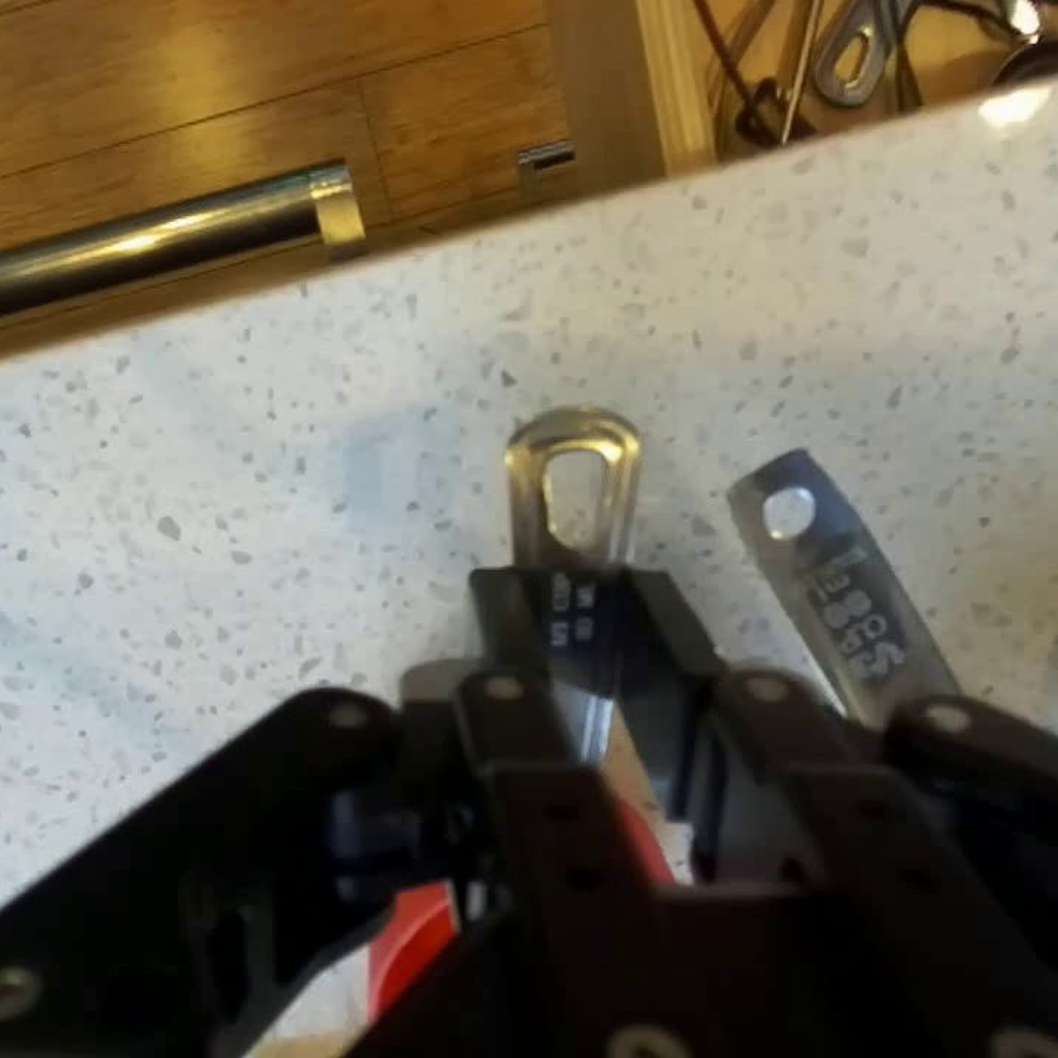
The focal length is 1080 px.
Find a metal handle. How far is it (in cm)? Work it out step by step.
Pixel: (813, 548)
Edges: (792, 620), (886, 563)
Span in pixels = sqrt((886 - 792)^2 + (620 - 563)^2) = 110 px
True span: about 1.8 cm
Depth = focal length * true span / span in pixels = 1080 * 1.8 / 110 = 17.7 cm
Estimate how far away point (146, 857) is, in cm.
9.6
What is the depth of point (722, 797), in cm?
12.7
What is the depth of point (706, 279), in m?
0.195
